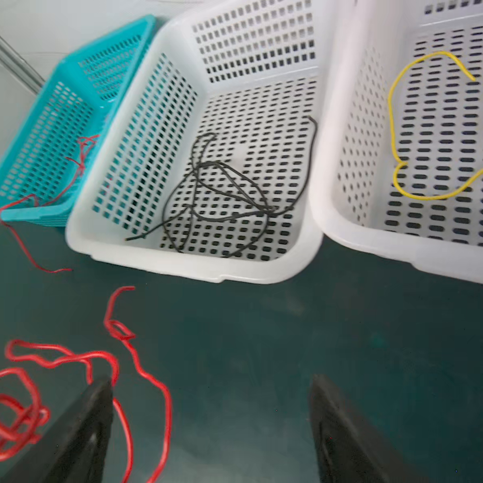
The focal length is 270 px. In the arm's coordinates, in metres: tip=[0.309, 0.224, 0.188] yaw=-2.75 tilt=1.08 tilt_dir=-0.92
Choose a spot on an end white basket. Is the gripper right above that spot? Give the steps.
End white basket: pixel (233, 74)
Going straight down, the gripper lands at: (300, 400)
Offset right in the picture ~ -0.019 m
Offset up in the picture ~ 0.408 m
Picture right, in the arm's axes = (cos(yaw), sin(yaw)) = (cos(-2.75), sin(-2.75)) = (-0.924, -0.382)
Picture up, in the arm's axes = (-sin(yaw), cos(yaw)) = (0.382, -0.924)
Move = offset right * picture right + offset up * picture up = -0.019 * (-0.924, -0.382) + 0.408 * (0.382, -0.924) = (0.173, -0.370) m
Goal = tip + move = (0.309, 0.224) + (0.173, -0.370) = (0.482, -0.146) m
Length of the move = sqrt(0.173**2 + (-0.370)**2) = 0.408 m
Lined up (within 0.02 m)? 0.408 >= 0.02, so no
